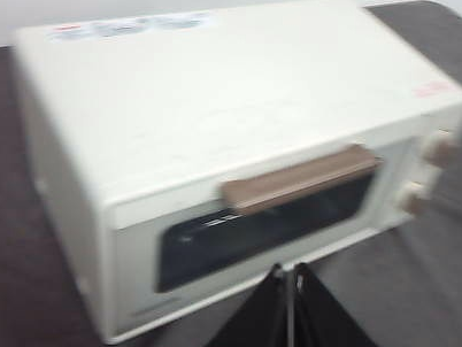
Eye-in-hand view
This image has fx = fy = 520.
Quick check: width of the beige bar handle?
2.4 cm

